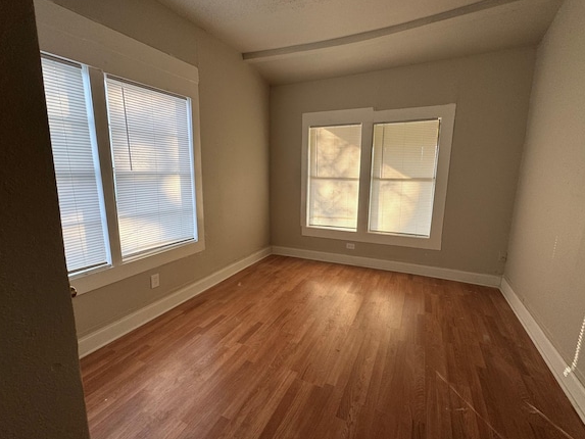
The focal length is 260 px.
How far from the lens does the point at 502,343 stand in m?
1.98

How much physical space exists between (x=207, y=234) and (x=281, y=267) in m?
1.19

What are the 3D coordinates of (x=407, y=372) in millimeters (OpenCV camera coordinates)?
(769, 1011, 1703)

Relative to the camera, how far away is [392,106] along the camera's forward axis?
3184 millimetres

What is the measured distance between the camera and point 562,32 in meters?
1.99

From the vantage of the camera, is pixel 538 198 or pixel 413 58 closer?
pixel 538 198

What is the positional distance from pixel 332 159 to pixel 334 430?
3068 millimetres

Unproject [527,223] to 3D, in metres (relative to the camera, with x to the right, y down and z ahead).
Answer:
(2.23, 0.03, 2.38)

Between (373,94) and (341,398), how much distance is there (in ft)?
10.7

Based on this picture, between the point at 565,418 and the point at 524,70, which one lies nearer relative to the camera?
the point at 565,418

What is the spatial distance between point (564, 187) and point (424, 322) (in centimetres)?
146

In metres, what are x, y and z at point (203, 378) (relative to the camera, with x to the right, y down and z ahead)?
(-0.56, 1.01, 1.68)

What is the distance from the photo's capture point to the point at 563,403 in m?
1.45

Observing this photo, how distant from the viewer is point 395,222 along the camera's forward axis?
3427 mm

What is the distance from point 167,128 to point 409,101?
2.72 meters

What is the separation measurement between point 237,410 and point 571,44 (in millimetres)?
3358

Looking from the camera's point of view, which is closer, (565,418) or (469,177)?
(565,418)

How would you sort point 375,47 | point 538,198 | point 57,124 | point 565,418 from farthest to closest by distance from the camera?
point 375,47 → point 538,198 → point 57,124 → point 565,418

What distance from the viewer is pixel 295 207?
400cm

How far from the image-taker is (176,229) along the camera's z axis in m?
2.56

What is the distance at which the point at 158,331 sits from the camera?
2185 mm

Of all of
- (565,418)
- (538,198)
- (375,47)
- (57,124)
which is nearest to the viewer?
(565,418)

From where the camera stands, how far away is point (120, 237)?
6.91ft
